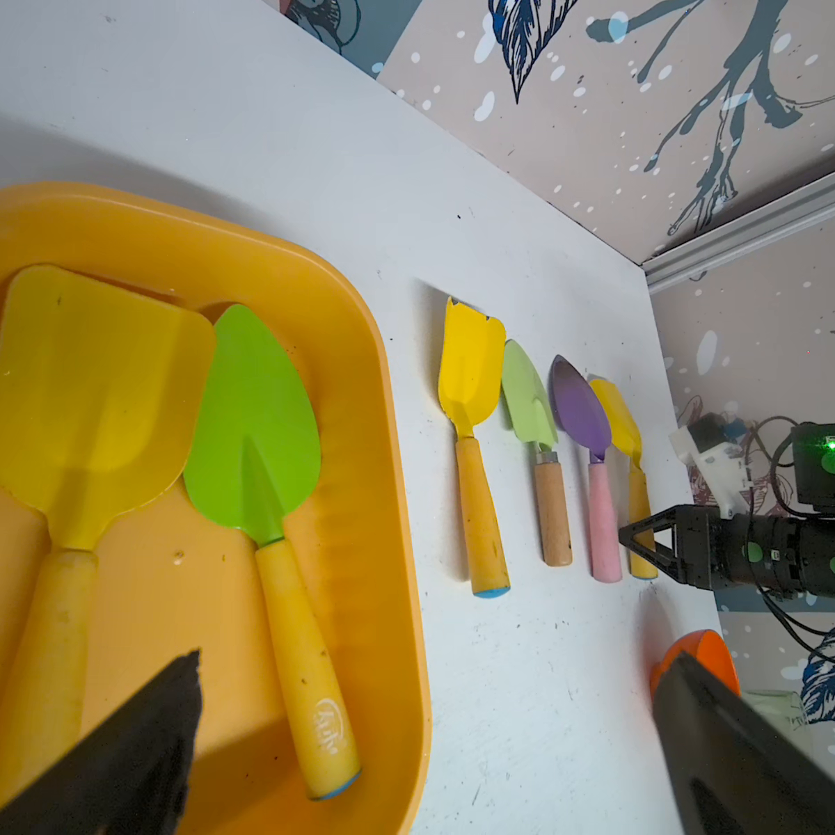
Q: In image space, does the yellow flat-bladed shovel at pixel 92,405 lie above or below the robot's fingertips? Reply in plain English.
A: The yellow flat-bladed shovel at pixel 92,405 appears above the robot's fingertips in the image.
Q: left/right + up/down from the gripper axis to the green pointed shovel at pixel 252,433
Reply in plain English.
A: It's 8.9 cm to the left and 2.6 cm down.
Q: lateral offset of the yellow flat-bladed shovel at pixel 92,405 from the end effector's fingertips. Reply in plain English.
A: About 13.4 cm to the left.
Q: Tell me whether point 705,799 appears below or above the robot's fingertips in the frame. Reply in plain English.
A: Point 705,799 appears below the robot's fingertips in the frame.
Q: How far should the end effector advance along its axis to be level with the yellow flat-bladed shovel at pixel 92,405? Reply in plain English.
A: I'd say 10.2 cm.
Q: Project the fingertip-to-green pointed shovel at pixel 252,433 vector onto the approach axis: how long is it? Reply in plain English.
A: Around 13.9 cm forward.
